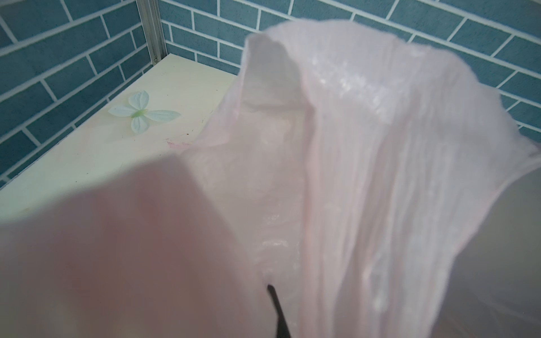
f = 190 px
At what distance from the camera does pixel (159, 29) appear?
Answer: The camera is 46.4 centimeters from pixel (159, 29).
